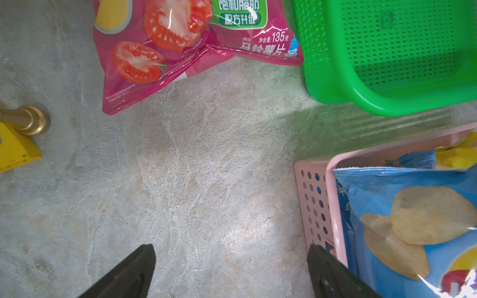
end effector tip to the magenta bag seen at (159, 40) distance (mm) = 152
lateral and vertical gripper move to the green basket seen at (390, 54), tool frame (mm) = 249 right, then 103 up
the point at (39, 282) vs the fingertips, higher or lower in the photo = lower
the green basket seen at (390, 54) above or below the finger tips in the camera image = above
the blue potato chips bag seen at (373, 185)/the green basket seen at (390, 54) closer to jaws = blue potato chips bag
